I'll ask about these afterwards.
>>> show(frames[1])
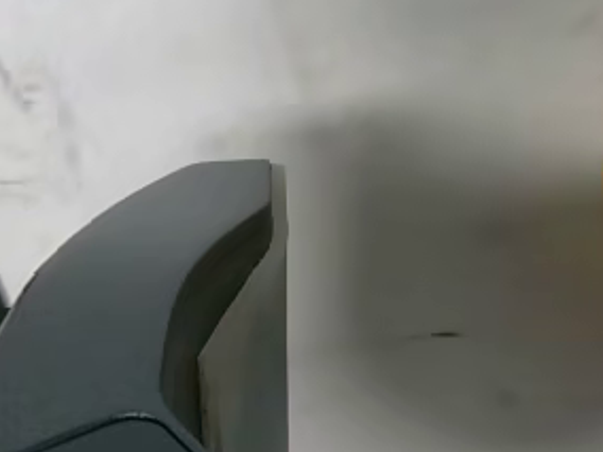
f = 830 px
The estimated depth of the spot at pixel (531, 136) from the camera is 19.2 centimeters.
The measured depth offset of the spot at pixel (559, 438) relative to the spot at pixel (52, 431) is 16.0 centimeters.
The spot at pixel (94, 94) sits 18.9 centimeters from the camera.
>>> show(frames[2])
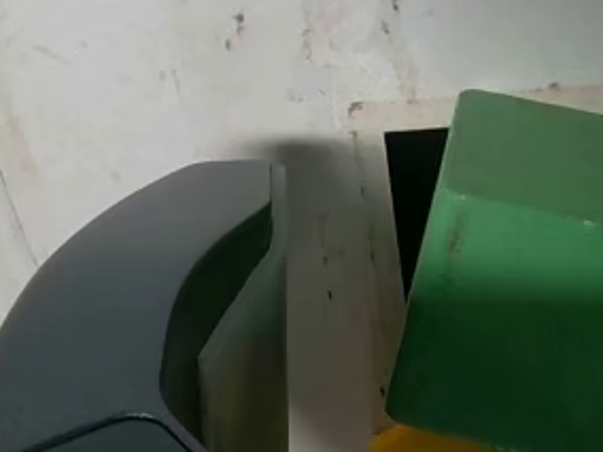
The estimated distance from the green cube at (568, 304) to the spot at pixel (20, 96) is 10.5 centimeters.
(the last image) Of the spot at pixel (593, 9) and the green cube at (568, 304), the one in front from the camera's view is the green cube at (568, 304).
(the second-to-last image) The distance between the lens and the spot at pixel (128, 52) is 18.4 centimeters.
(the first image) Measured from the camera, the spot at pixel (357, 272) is 20.9 centimeters away.
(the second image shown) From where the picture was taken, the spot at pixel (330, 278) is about 16.0 centimeters away.
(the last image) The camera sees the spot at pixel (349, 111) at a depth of 14.3 centimeters.
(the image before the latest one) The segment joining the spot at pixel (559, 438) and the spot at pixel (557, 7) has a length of 12.0 centimeters.
